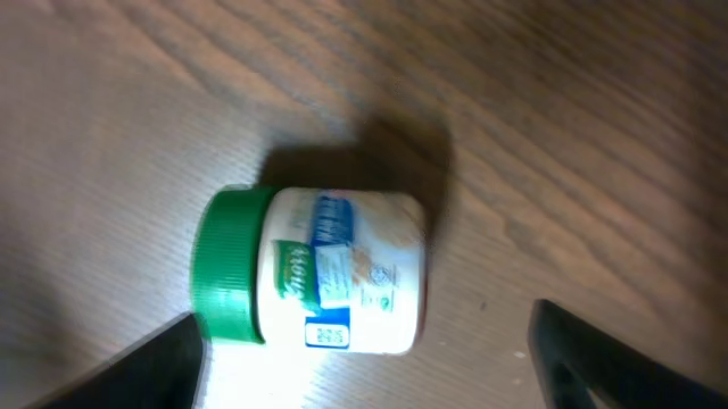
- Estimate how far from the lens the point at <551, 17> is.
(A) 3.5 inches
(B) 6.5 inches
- (B)
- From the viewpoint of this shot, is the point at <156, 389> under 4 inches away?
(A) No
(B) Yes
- (B)
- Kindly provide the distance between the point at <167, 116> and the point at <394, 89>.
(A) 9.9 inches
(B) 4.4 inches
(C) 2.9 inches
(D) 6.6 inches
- (B)
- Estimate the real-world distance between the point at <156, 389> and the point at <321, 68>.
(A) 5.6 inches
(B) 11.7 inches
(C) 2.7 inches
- (A)
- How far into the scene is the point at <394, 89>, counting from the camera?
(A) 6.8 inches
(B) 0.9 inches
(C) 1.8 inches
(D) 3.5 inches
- (A)
